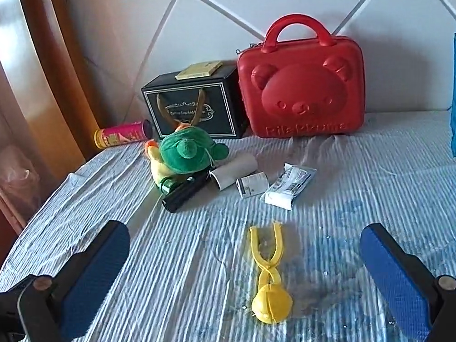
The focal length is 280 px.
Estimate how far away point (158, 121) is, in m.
0.828
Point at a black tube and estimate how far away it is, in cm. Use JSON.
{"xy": [184, 193], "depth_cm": 59.2}
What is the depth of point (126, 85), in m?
0.932
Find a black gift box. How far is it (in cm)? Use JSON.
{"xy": [193, 104], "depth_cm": 75.4}
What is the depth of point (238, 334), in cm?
33.1
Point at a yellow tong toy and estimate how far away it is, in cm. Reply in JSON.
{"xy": [269, 286], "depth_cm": 36.2}
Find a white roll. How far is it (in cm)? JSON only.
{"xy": [234, 175], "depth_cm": 59.8}
